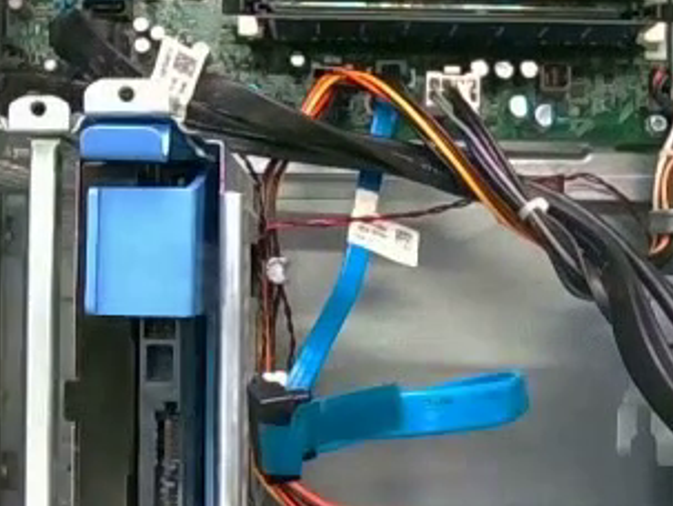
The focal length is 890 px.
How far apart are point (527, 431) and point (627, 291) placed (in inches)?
4.47

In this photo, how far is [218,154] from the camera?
0.194 metres

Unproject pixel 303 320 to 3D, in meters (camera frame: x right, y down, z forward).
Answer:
(-0.012, 0.026, 0.333)

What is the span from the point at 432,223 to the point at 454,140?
0.070 metres

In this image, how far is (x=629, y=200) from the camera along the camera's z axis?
327 mm

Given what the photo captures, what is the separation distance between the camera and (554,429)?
0.336 m

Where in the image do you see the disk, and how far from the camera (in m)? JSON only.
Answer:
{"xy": [167, 480], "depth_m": 0.183}

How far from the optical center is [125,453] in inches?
7.21

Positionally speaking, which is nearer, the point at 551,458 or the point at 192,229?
the point at 192,229

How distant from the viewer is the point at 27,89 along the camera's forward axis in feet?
0.923

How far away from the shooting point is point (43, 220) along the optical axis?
182 mm

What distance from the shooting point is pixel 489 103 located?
0.320 metres

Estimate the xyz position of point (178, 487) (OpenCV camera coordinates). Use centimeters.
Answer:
(-3.3, 4.9, 18.4)

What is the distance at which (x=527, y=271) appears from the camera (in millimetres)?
339

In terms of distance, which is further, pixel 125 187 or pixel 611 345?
pixel 611 345

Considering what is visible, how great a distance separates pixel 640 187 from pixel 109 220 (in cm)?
21.8

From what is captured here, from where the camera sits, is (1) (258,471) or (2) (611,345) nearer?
(1) (258,471)

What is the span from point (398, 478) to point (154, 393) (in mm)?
174

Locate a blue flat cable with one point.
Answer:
[387,409]
